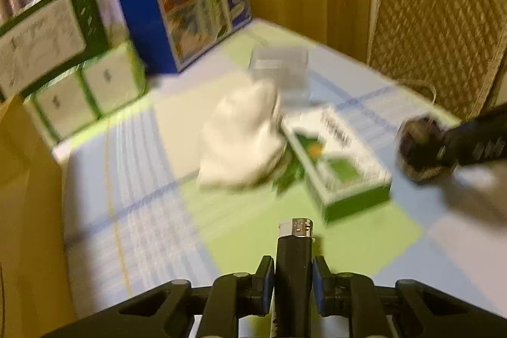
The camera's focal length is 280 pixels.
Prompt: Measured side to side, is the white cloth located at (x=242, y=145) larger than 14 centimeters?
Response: no

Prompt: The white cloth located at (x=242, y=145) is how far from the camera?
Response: ~23.9 centimeters

